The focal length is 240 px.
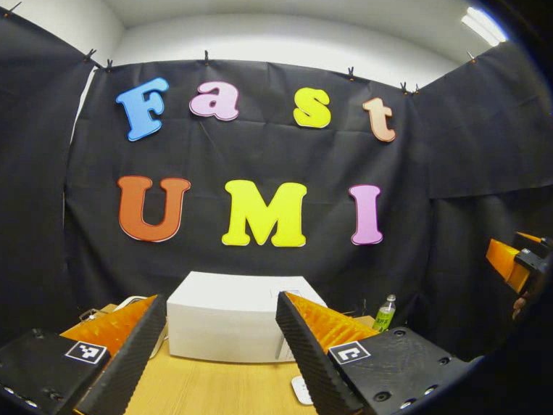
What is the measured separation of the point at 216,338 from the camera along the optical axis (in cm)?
46.4

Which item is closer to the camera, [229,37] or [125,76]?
[125,76]

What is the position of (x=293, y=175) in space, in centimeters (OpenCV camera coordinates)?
(7.4, -14.4, 93.8)

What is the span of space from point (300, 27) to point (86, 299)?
6.790 ft

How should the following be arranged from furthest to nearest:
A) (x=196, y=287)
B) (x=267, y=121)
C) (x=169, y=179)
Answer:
(x=267, y=121) > (x=169, y=179) > (x=196, y=287)

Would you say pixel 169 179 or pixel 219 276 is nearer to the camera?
pixel 219 276

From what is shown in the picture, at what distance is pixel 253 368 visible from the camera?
49.4 centimetres

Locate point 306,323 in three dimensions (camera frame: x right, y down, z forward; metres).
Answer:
(0.020, 0.070, 0.109)

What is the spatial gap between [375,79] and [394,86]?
14.9 cm

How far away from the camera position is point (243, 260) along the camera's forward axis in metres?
0.869

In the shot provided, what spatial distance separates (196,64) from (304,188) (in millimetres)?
834

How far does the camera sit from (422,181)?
3.224 feet

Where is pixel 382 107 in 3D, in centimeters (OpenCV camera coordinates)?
(58.5, -56.7, 101.9)

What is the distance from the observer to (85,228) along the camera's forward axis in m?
0.692

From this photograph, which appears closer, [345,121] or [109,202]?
[109,202]

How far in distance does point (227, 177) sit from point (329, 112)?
0.589 metres

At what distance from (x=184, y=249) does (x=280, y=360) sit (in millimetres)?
572

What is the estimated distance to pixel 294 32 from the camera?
102.3cm

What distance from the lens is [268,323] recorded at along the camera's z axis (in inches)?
19.06

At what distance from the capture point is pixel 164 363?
17.28 inches

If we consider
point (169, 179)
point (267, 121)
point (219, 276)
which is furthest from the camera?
point (267, 121)

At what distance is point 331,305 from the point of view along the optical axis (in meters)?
0.914

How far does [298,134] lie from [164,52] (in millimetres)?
846
